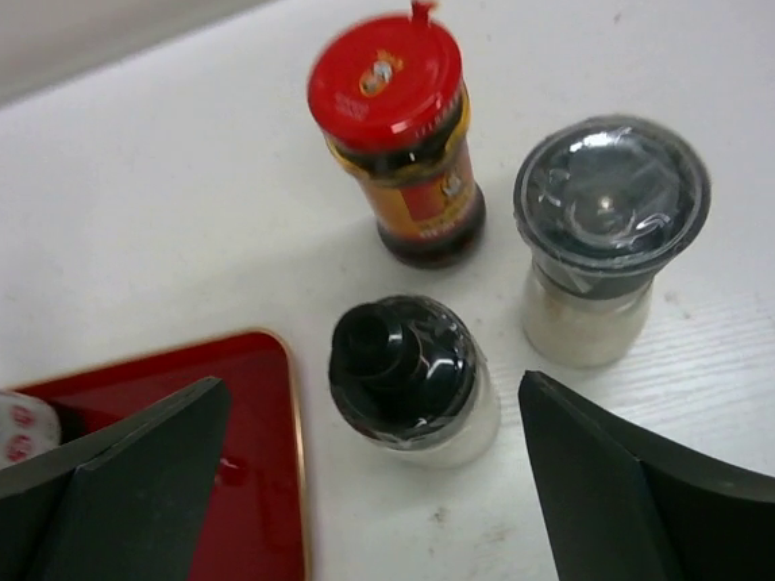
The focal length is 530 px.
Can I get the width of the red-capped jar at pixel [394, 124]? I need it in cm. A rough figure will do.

around 6 cm

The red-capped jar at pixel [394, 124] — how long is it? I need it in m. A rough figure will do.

around 0.13 m

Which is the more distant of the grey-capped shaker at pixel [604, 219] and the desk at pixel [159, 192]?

the desk

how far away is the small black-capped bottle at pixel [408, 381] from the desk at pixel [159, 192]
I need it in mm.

around 313 mm

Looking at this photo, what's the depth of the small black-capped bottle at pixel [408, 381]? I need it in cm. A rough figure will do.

around 19 cm

